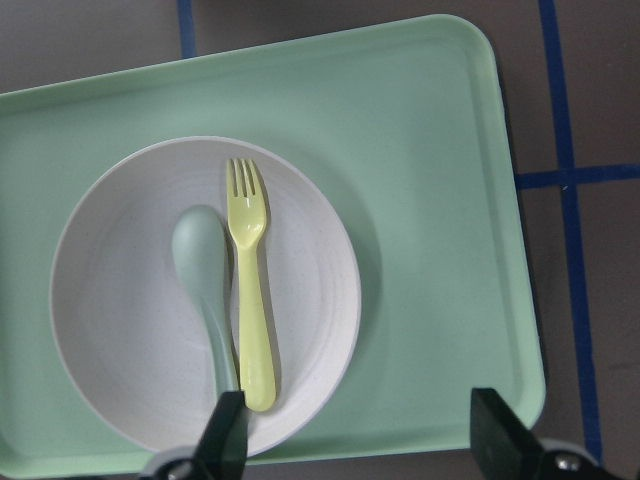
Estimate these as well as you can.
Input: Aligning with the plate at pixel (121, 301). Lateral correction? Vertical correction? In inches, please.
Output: left: 5.8; up: 0.1
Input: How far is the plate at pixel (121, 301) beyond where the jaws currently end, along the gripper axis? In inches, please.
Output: 5.9
